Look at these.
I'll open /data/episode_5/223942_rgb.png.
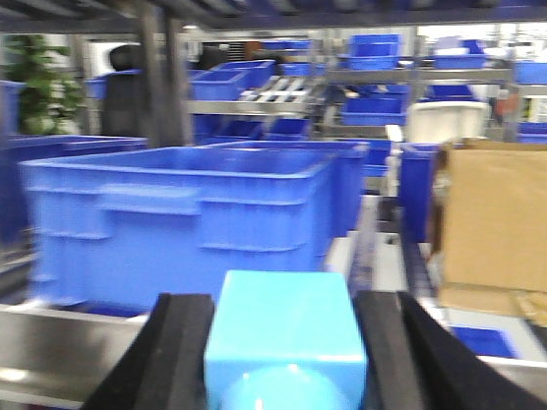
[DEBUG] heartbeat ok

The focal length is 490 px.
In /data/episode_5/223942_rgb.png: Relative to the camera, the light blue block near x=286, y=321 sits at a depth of ten centimetres.
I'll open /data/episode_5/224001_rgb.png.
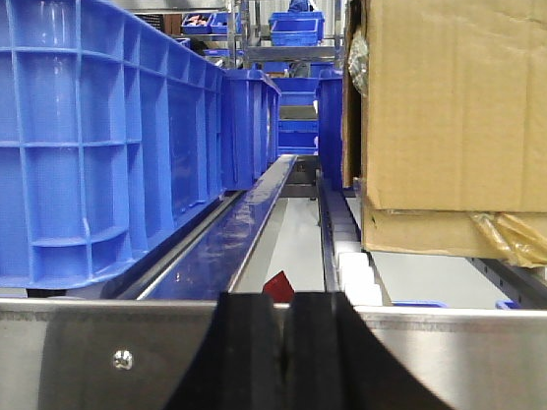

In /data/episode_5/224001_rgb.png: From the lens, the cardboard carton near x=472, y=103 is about thirty-four centimetres away.
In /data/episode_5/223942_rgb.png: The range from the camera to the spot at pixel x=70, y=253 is fifty-four centimetres.
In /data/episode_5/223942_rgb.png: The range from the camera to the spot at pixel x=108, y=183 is fifty-one centimetres.
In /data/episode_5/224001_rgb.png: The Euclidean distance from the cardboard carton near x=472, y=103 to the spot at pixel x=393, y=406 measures thirty-one centimetres.
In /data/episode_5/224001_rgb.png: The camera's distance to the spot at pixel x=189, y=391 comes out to eight centimetres.
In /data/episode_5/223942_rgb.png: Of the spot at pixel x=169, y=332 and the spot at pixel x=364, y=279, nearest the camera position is the spot at pixel x=169, y=332.
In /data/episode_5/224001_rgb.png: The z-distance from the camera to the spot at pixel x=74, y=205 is twenty-eight centimetres.
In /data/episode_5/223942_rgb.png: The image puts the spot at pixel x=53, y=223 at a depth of fifty-four centimetres.
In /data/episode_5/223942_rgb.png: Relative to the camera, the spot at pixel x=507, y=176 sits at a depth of fifty-three centimetres.
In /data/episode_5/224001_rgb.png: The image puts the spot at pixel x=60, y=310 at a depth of twenty-one centimetres.
